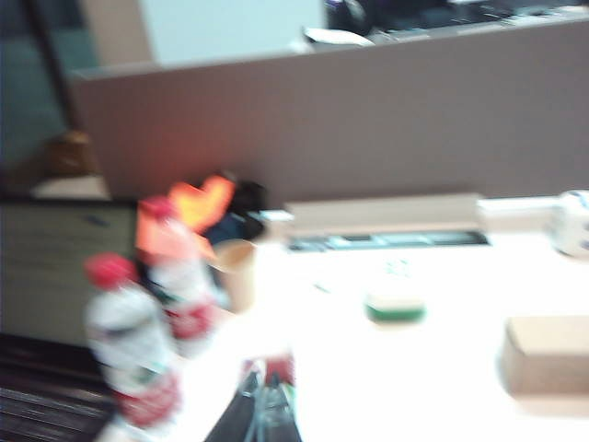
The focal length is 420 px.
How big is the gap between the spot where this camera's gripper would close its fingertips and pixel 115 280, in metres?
0.329

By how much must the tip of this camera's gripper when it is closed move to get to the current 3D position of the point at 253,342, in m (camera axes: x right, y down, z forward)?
(-0.060, 0.133, 0.499)

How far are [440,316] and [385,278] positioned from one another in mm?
95

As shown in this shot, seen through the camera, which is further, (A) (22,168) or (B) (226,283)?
(A) (22,168)

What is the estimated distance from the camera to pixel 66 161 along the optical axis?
7.279 feet

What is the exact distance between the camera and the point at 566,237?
66.5cm

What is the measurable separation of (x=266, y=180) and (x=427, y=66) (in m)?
0.368

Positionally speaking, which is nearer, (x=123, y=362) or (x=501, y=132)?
(x=123, y=362)

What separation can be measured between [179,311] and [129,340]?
0.451ft

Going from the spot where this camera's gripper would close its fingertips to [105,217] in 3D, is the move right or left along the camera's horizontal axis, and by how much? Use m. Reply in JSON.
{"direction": "left", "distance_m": 0.255}

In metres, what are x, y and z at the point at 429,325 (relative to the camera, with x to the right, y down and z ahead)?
(0.175, 0.143, 0.578)

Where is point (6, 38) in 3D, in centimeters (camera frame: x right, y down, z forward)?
(-146.1, -91.0, 205.5)

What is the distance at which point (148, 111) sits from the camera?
0.814 metres

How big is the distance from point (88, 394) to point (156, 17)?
7.254 feet

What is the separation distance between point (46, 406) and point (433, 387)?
1.541ft

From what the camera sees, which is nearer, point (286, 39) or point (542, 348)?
point (542, 348)

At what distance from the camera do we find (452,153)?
2.558ft

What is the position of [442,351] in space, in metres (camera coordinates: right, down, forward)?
(0.178, 0.165, 0.534)

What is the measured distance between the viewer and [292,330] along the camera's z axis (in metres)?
0.604

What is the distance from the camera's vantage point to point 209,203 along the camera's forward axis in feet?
2.567

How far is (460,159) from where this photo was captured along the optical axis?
0.784 m

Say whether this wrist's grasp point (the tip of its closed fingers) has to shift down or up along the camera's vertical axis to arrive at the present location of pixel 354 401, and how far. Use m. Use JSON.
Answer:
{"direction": "down", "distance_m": 0.169}

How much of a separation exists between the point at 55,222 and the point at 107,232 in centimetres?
8.2

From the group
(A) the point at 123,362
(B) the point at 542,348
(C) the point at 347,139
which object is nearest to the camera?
(A) the point at 123,362

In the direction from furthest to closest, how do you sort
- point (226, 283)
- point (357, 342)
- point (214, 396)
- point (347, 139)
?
point (347, 139)
point (226, 283)
point (357, 342)
point (214, 396)

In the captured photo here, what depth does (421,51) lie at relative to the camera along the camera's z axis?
69.8cm

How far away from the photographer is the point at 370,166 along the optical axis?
2.668 ft
